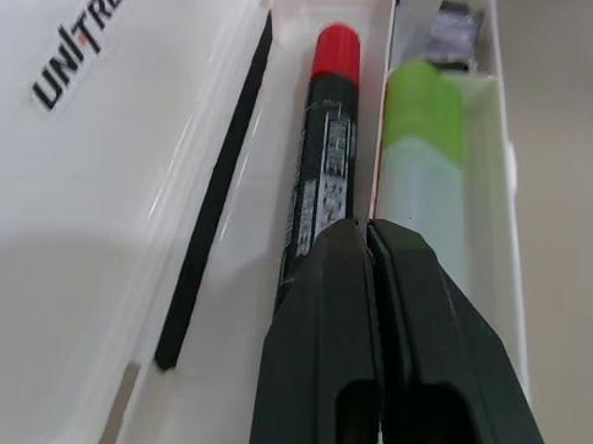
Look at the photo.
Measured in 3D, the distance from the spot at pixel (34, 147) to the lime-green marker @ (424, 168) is 9.0 cm.
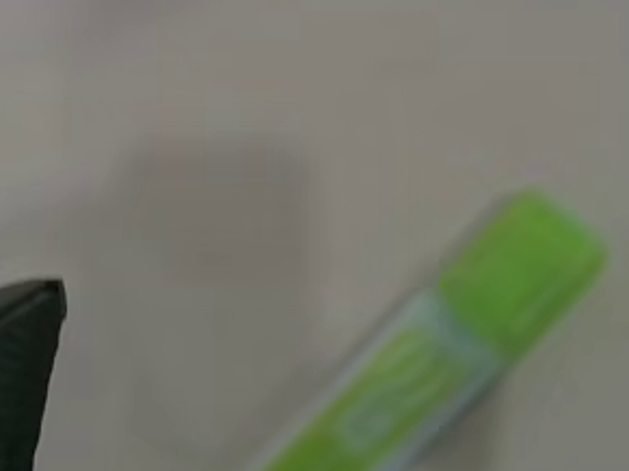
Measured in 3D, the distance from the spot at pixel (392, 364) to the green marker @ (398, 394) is 0.7 cm.
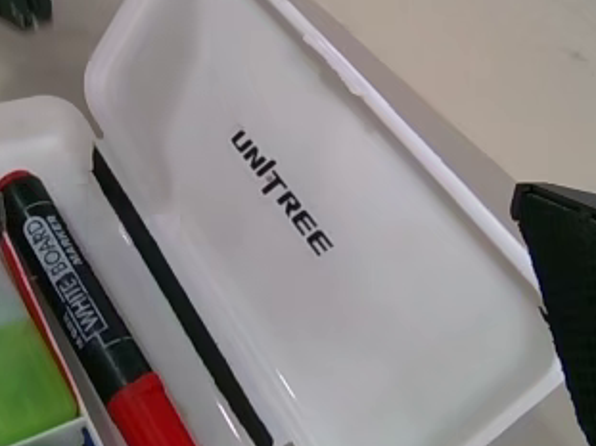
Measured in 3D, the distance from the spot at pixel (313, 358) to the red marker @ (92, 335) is 6.5 cm.
